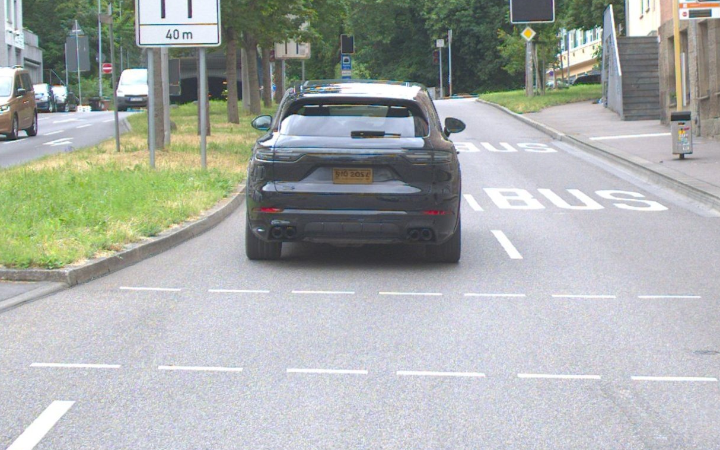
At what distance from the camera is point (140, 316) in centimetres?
1475

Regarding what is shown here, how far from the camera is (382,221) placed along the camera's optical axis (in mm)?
17430

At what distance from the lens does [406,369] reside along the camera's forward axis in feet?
40.9

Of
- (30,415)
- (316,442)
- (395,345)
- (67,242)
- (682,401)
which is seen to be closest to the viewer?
(316,442)

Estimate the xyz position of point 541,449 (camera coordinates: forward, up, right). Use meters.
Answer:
(10.09, -1.10, 0.90)

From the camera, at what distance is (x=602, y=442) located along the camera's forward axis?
10166 mm

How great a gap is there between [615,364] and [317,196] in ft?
16.4

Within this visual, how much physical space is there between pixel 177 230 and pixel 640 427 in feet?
32.0

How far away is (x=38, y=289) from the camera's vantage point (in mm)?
15780

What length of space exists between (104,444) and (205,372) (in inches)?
97.6

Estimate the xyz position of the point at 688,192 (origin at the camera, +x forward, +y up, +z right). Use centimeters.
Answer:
(2876, 46, 466)

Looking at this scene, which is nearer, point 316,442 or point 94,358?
point 316,442

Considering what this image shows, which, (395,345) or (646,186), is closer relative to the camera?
(395,345)

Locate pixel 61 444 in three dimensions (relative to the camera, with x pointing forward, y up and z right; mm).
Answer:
(9815, -1050, -1432)

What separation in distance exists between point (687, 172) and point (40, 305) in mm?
16888

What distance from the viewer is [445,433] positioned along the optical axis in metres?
10.4

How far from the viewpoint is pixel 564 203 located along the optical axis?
2664 cm

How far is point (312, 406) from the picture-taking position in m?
11.2

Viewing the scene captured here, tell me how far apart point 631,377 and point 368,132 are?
568cm

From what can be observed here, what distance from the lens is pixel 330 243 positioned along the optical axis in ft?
57.7

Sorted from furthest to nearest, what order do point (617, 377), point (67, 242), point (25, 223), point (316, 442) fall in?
point (25, 223)
point (67, 242)
point (617, 377)
point (316, 442)

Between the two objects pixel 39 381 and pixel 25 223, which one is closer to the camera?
pixel 39 381

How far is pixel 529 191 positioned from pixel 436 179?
10990mm
